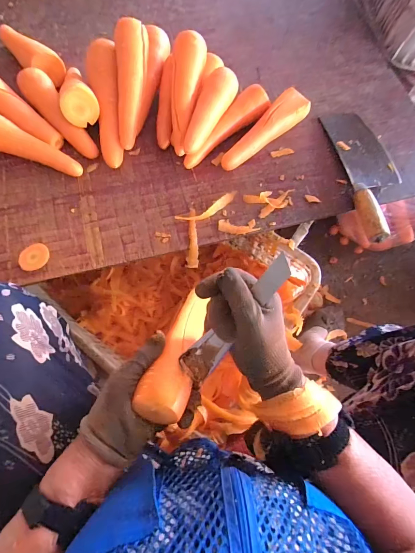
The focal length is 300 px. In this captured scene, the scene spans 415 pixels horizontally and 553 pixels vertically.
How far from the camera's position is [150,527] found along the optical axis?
9.80 inches

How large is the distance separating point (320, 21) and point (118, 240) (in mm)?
640

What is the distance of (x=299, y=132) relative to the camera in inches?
21.36

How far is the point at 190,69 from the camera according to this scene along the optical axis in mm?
483

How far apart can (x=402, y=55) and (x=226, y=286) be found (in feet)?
2.256

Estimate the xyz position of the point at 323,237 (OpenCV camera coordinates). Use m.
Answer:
(0.337, -0.113, 0.871)

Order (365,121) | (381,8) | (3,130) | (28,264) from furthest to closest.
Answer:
(381,8)
(365,121)
(3,130)
(28,264)

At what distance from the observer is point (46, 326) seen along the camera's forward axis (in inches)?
14.79

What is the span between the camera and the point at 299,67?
59.4cm

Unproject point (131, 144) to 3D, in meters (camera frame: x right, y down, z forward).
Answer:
(-0.124, -0.215, 0.492)

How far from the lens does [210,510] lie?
0.252m

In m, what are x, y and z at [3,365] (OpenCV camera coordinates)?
(-0.216, 0.094, 0.318)

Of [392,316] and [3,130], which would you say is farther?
[392,316]

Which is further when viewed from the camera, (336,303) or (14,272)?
(336,303)

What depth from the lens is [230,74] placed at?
49.8cm

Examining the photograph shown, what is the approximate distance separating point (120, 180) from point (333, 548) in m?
0.522

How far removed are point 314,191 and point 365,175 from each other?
0.291ft

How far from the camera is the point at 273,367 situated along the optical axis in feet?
0.956

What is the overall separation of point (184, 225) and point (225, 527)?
0.369m

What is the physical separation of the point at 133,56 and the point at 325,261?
67.4cm

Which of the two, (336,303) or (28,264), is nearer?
(28,264)

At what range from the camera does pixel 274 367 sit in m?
0.292

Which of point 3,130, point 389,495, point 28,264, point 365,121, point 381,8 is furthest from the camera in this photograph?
point 381,8
